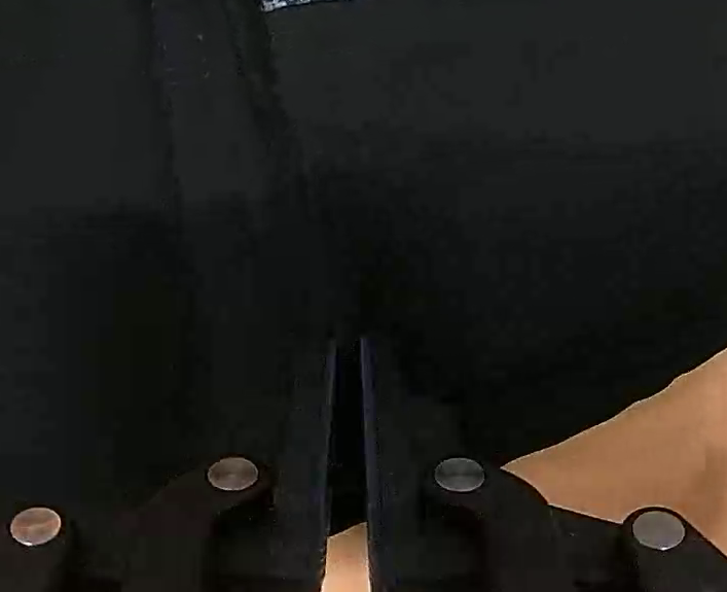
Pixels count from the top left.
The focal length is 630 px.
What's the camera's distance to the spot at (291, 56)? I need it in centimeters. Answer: 13 centimeters
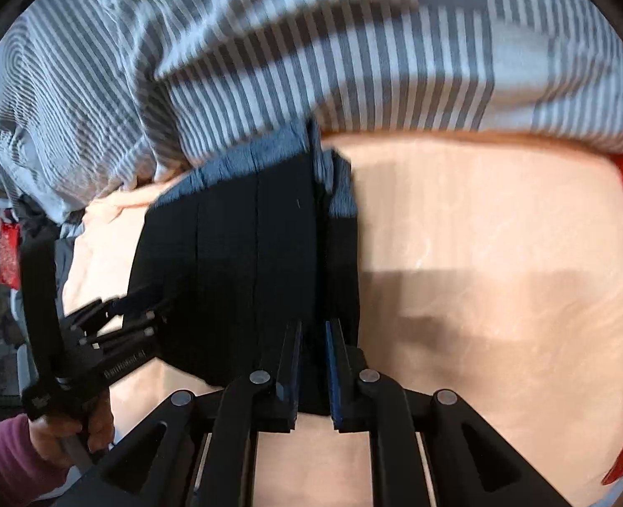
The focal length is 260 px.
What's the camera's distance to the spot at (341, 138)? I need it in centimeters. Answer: 23 centimeters
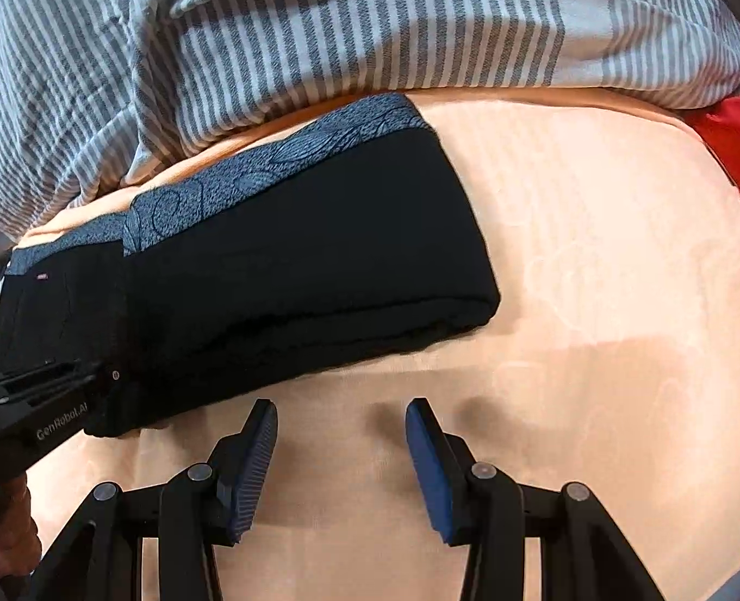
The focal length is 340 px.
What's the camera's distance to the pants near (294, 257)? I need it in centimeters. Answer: 16 centimeters
